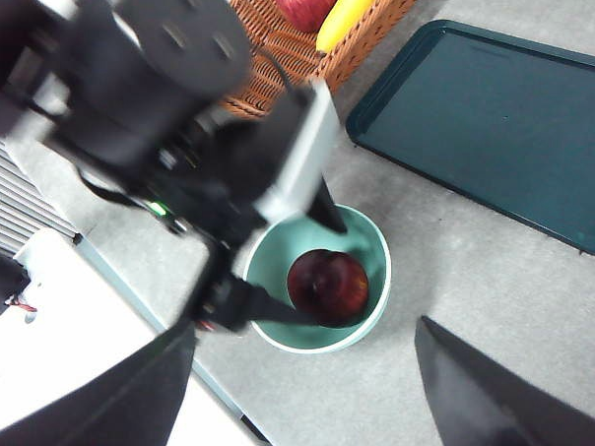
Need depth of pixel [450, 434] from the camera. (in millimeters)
99

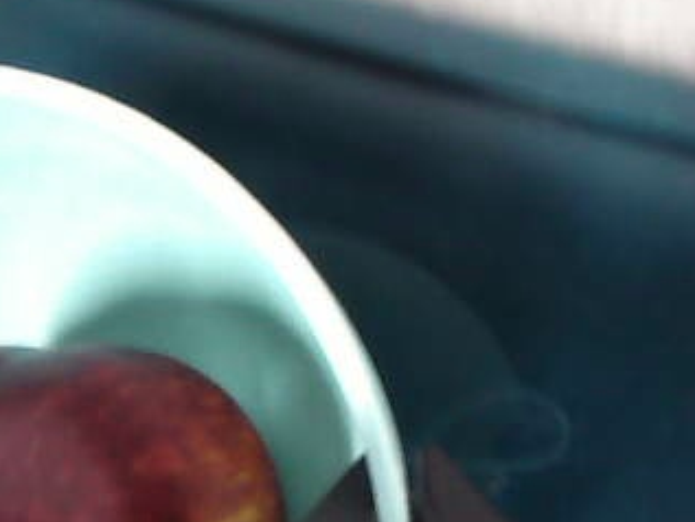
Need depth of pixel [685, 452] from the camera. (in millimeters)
150

